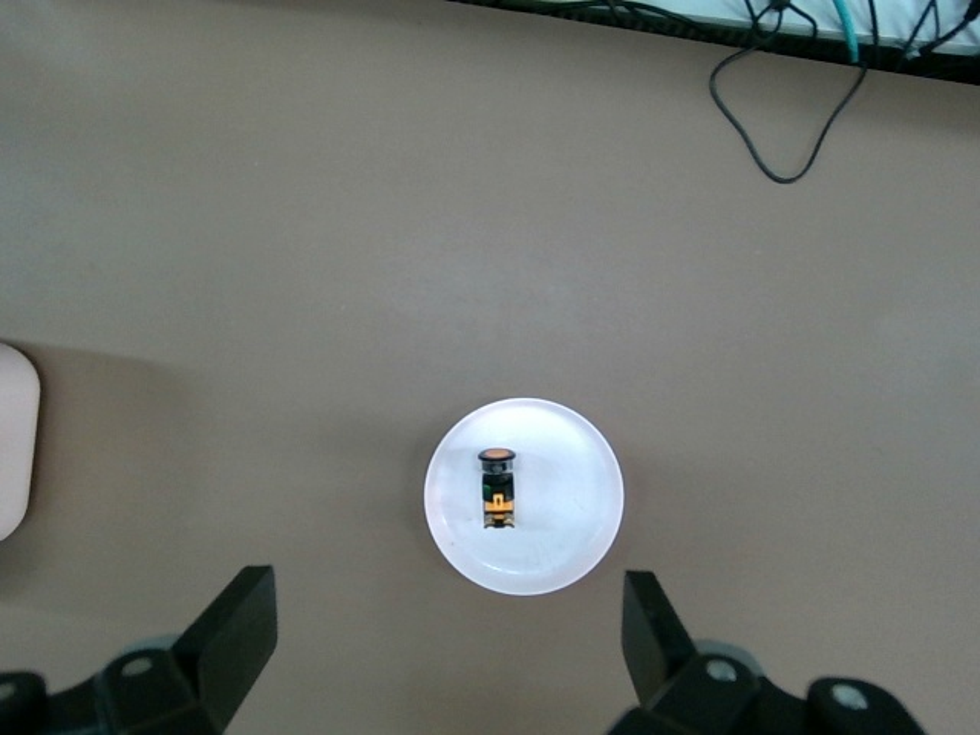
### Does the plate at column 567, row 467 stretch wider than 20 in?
No.

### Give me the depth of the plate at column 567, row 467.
Roughly 56.3 cm.

